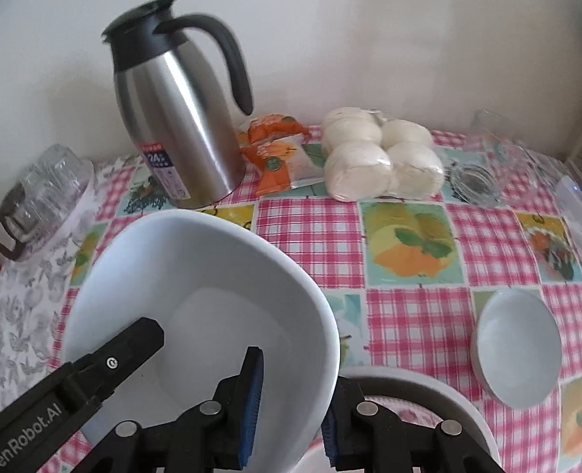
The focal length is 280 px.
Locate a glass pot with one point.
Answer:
(38, 198)

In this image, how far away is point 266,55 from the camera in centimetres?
37.9

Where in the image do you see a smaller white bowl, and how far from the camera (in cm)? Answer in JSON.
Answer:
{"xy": [520, 349], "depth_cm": 18.7}

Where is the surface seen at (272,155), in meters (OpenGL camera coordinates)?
(-0.023, 0.102, -0.341)

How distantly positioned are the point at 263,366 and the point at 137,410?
0.075 metres

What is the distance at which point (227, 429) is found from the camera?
6.3cm

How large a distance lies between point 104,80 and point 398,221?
0.542 meters

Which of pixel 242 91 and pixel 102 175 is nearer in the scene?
pixel 242 91

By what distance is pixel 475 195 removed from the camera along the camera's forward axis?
1.059ft

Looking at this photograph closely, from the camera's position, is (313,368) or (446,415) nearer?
(313,368)

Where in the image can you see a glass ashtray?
(473,182)

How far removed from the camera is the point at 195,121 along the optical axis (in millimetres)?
281

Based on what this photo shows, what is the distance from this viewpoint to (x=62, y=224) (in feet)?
1.257

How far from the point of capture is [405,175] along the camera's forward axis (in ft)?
0.974

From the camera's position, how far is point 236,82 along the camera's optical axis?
244 mm

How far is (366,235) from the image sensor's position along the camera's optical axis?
1.011 feet

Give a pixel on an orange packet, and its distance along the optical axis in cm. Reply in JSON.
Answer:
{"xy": [274, 152], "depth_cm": 34.5}

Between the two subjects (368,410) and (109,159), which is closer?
(368,410)

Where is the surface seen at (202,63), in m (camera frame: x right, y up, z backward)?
(-0.095, 0.197, -0.257)

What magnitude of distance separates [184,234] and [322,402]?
0.311 ft

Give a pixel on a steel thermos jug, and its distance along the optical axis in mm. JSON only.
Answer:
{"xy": [179, 125], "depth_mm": 272}

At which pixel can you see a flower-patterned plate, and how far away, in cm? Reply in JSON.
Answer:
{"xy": [407, 411], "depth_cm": 15.6}

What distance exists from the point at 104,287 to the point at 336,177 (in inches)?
10.01
